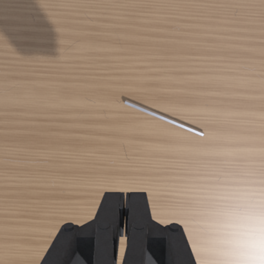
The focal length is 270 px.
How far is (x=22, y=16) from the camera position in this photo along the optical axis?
195 millimetres

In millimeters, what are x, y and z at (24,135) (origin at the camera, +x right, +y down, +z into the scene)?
(-85, 3, 220)

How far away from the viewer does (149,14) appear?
0.190 metres

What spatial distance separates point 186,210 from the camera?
0.765ft

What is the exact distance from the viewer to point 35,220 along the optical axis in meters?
0.242

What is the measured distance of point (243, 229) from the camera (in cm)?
23.6

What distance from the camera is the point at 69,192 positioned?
23.3cm

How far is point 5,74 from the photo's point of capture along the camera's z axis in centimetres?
20.7

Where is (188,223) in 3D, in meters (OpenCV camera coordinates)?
(0.049, 0.080, 0.237)

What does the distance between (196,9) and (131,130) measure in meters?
0.099

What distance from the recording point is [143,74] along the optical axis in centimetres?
20.2

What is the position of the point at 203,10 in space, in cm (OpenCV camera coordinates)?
(5.0, -8.4, 18.8)

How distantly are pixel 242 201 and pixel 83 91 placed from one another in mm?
159

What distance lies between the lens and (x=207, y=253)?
245 millimetres
